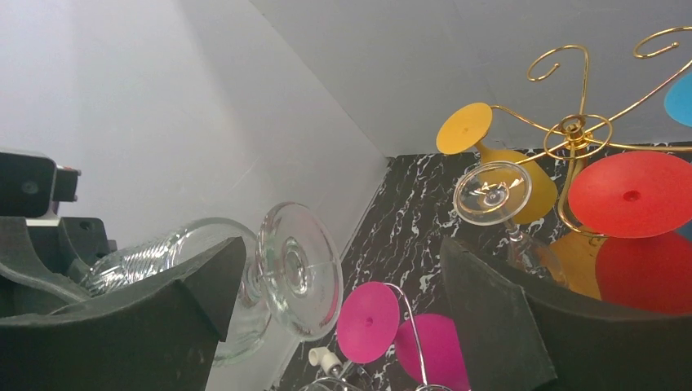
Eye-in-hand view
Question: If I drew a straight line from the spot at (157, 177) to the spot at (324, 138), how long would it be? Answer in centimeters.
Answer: I get 41.9 centimeters.

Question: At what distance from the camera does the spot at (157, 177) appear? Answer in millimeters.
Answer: The depth is 681 millimeters.

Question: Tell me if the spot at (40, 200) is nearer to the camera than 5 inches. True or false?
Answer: False.

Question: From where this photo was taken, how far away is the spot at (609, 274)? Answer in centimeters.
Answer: Close to 30.5 centimeters.

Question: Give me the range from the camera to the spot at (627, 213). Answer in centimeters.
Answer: The depth is 24.1 centimeters.

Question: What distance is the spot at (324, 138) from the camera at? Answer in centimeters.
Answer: Somewhere near 94.2 centimeters.

